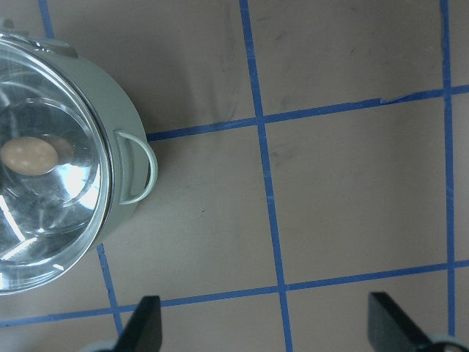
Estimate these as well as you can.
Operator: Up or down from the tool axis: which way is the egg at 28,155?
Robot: Up
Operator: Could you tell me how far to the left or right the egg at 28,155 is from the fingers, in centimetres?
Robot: Left: 24.1 cm
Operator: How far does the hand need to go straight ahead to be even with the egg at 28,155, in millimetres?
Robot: ~218 mm
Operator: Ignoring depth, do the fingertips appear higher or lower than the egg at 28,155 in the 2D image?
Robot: Lower
